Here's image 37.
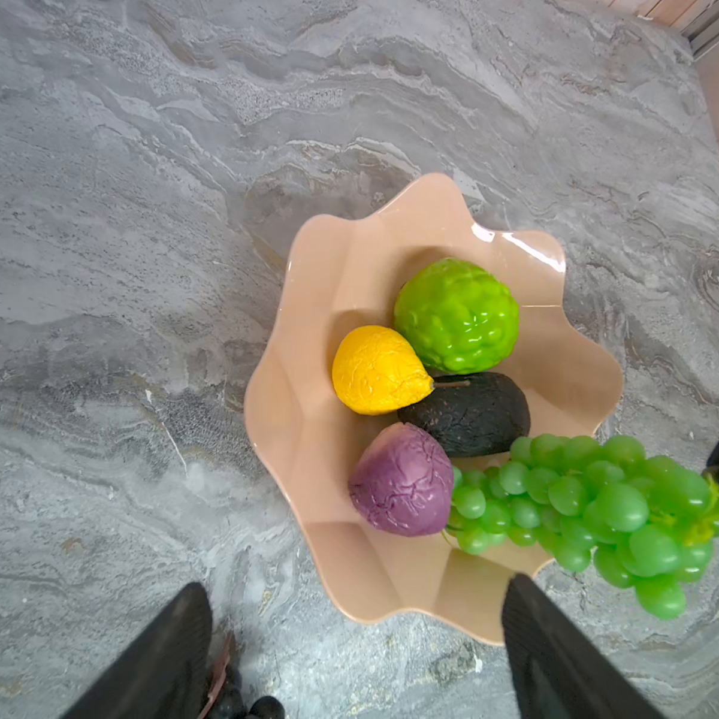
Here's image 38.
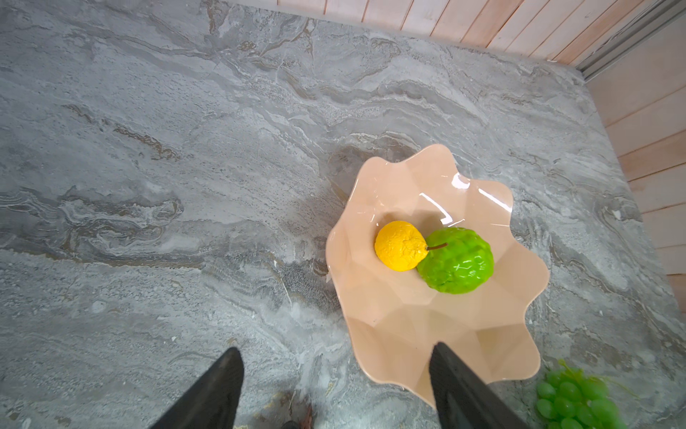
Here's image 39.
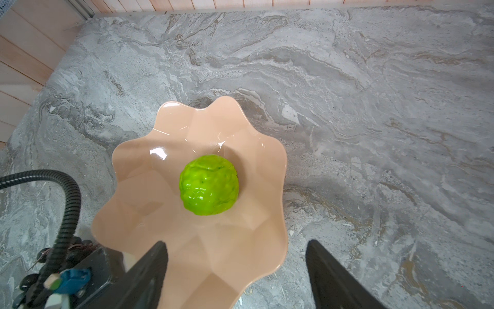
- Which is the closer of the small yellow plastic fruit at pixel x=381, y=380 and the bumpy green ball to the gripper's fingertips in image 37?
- the small yellow plastic fruit
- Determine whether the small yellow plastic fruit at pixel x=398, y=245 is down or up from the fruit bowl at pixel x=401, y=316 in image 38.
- up
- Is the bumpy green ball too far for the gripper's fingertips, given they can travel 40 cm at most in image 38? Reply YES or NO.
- NO
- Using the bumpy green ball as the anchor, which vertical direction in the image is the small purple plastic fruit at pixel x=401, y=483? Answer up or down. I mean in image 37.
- down
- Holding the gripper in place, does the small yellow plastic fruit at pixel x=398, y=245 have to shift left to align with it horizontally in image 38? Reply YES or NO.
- YES
